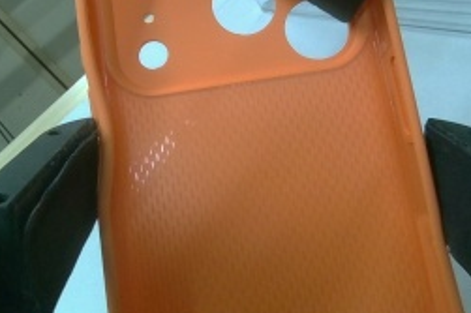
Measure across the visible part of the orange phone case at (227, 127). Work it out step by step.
Physical size ≈ 6.7 cm
Edges: (102, 141), (414, 108)
Apparent size = √((414 - 102)² + (141 - 108)²) = 314 px
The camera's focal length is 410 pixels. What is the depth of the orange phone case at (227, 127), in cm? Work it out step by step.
Depth = focal length · physical size / apparent size = 410 · 6.7 / 314 = 8.7 cm
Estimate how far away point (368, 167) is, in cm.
9.0
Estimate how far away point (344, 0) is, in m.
0.090
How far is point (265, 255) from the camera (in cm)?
8.7
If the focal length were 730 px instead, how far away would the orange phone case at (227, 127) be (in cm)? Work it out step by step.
Depth = focal length · physical size / apparent size = 730 · 6.7 / 314 = 15.6 cm
